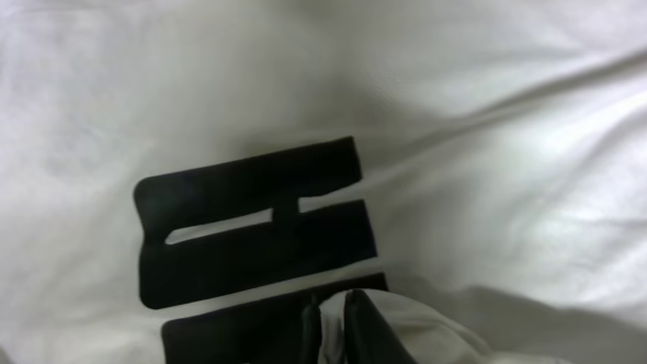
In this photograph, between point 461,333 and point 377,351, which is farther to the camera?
point 461,333

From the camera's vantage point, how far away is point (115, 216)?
0.14 metres

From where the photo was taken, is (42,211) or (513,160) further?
(42,211)

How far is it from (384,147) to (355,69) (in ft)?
0.10

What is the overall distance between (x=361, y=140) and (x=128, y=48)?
0.10 m

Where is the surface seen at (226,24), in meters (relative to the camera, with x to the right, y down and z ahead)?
(-0.037, -0.059, 0.135)

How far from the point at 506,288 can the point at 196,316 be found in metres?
0.10

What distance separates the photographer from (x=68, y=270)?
13.4 cm

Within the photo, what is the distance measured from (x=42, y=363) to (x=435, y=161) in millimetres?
159

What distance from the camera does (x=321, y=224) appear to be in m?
0.12

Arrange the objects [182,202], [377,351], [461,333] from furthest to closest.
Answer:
[182,202], [461,333], [377,351]

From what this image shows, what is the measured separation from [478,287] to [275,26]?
0.381 feet

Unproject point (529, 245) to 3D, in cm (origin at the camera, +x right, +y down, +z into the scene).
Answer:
(6.7, 2.1, 11.4)

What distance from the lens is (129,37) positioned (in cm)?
13.9

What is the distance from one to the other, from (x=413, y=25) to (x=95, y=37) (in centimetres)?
12.2

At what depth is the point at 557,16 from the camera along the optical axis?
11.9 centimetres

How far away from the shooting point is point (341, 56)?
12.9 cm

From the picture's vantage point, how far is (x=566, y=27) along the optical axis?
11.8 centimetres

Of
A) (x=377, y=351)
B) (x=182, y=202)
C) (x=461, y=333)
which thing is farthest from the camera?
(x=182, y=202)

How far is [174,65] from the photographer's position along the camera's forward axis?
0.14 m

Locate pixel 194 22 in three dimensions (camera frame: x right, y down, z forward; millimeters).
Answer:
(-49, -61, 136)

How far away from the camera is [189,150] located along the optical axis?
0.435ft
